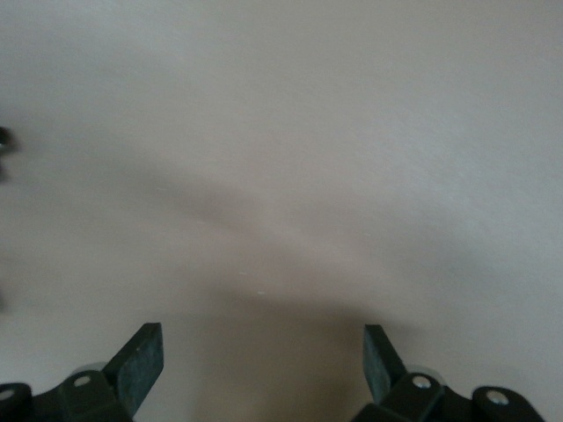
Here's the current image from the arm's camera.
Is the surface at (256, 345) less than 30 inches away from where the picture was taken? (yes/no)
yes
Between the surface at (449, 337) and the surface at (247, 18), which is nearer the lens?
the surface at (247, 18)
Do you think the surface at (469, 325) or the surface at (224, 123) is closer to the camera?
the surface at (224, 123)
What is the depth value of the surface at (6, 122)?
about 11 inches
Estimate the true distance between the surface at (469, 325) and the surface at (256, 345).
about 8 inches
